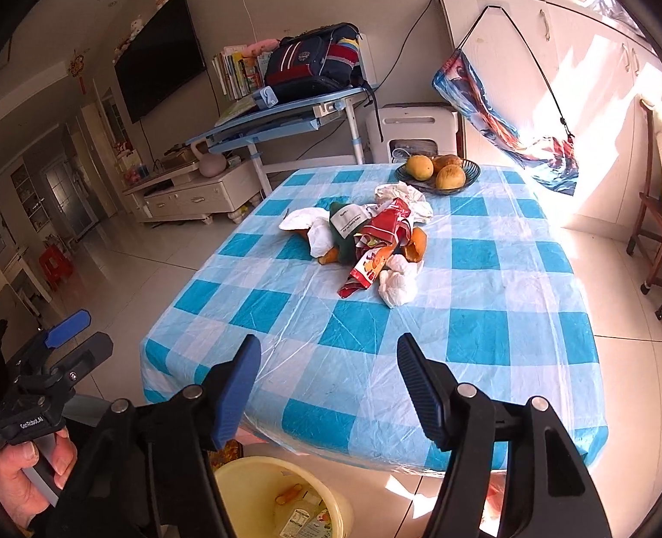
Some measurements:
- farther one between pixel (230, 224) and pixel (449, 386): pixel (230, 224)
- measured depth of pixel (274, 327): 10.0 in
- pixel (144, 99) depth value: 56.5 in
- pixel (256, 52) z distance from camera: 37.6 in
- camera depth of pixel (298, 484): 16.0 in
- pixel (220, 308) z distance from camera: 11.5 in
